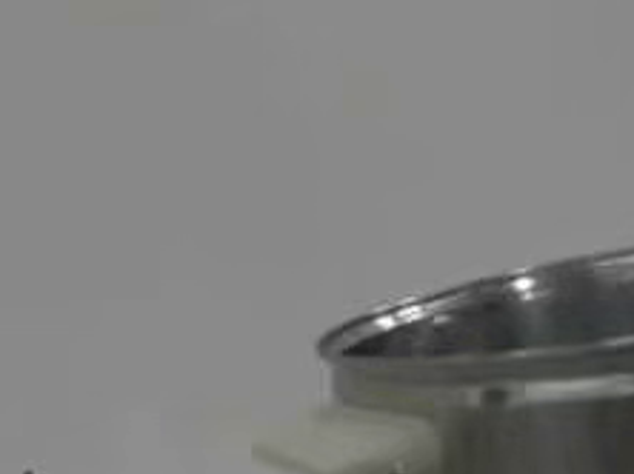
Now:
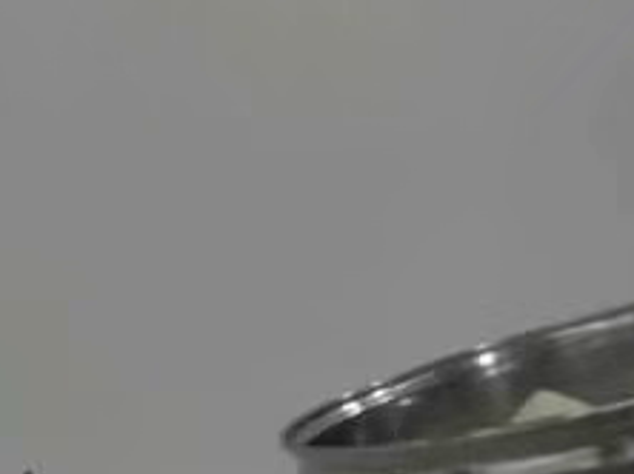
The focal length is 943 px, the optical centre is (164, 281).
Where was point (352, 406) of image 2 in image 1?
[386, 321]
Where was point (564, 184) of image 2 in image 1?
[595, 120]
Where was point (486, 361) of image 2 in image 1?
[523, 285]
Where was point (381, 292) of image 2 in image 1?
[401, 217]
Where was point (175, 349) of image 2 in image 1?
[192, 259]
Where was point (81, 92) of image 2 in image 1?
out of view
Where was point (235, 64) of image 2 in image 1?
out of view
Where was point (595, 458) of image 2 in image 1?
out of view
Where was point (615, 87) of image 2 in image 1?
out of view
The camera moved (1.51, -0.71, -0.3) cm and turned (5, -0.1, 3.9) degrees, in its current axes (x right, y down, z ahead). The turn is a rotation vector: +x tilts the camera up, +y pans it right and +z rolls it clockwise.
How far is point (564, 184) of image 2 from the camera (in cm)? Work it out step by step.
In image 1: (595, 120)
Lens distortion: small
Corrected for the turn = (595, 120) rotated by (-5, 0.1, -3.9) degrees = (583, 175)
Shift in x = 583 - 564 = 19 px
Pixels from centre = 583 - 164 = 419 px
Depth = (focal length · move right - pixels from centre · move ahead) / shift = (943 · 1.51 - 419 · (-0.3)) / 19 = (1423.93 - (-125.7)) / 19 = 1549.63 / 19 = 81.6 cm
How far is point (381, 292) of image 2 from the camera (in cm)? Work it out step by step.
In image 1: (401, 217)
Lens distortion: small
Corrected for the turn = (401, 217) rotated by (-5, 0.1, -3.9) degrees = (400, 283)
Shift in x = 400 - 381 = 19 px
Pixels from centre = 400 - 164 = 236 px
Depth = (focal length · move right - pixels from centre · move ahead) / shift = (943 · 1.51 - 236 · (-0.3)) / 19 = (1423.93 - (-70.8)) / 19 = 1494.73 / 19 = 78.7 cm
